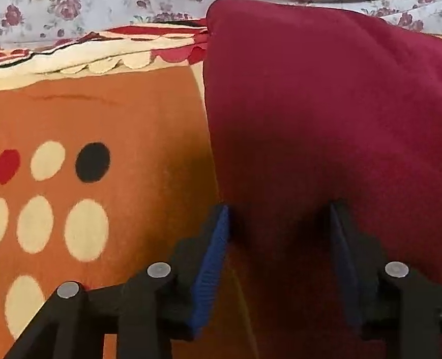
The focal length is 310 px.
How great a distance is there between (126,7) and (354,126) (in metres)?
0.265

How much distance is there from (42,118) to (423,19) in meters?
0.454

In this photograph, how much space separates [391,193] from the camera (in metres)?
0.121

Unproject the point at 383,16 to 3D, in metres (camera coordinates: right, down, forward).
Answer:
(0.195, -0.197, 0.306)

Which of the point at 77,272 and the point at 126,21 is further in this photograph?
the point at 126,21

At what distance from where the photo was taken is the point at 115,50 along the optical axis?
27.6cm

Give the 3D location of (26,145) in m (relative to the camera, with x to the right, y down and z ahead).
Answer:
(-0.150, -0.018, 0.206)

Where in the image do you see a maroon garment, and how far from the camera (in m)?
(332, 114), 0.139 m

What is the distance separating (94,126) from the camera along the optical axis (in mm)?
217

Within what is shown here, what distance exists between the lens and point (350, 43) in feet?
0.570

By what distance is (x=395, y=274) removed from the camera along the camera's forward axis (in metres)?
0.072

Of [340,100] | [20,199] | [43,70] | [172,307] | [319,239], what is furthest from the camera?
[43,70]

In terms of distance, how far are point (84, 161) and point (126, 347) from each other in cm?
16.0

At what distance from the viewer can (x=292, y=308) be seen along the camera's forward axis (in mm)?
107

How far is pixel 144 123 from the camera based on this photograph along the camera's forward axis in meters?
0.217

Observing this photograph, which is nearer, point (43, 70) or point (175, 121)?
point (175, 121)

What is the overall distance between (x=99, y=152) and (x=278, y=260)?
0.143 meters

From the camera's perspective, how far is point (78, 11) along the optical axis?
27.5cm
